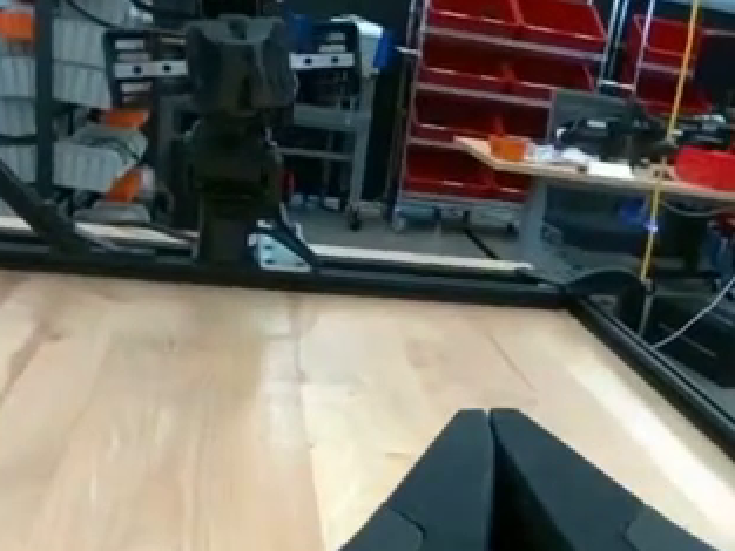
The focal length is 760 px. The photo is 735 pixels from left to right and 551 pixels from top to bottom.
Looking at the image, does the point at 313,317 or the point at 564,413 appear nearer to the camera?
the point at 564,413

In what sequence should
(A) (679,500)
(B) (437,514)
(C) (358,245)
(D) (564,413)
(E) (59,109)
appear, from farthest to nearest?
(C) (358,245) > (E) (59,109) > (D) (564,413) > (A) (679,500) > (B) (437,514)

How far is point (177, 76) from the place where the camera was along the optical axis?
21.84 inches

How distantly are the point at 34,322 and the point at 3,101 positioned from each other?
2.222 meters

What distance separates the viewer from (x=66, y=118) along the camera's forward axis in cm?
268.3

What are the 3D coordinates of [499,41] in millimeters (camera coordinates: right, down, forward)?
(742, -1309, 4275)

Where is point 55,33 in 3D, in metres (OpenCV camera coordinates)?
(-0.964, -0.747, 2.441)

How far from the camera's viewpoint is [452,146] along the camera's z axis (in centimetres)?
448.2

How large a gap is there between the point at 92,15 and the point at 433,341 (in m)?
2.250

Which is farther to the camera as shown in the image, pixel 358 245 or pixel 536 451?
pixel 358 245

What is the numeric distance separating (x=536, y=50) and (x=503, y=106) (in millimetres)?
357

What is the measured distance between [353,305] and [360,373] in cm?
15.5

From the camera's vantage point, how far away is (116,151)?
2.738 metres

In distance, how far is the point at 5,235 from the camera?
0.737 meters

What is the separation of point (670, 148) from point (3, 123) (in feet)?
7.669

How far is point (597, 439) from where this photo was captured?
1.696 ft

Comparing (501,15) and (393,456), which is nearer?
(393,456)

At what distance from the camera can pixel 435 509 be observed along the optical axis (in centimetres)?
7.1

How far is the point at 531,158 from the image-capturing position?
261.9 centimetres

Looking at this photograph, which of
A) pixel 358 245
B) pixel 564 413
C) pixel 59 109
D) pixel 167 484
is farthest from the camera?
pixel 358 245

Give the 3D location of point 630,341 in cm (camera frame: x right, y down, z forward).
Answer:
(24.1, 6.0, 68.0)

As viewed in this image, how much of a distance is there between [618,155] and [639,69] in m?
2.082

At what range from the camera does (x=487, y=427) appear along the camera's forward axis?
0.313ft
